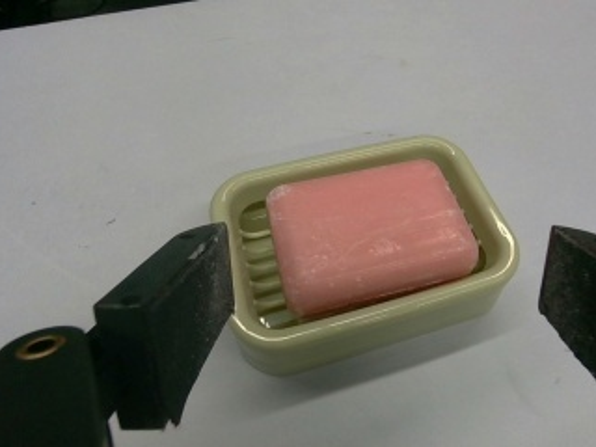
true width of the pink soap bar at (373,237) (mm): 51
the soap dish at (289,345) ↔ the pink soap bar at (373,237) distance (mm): 50
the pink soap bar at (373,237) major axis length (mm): 73
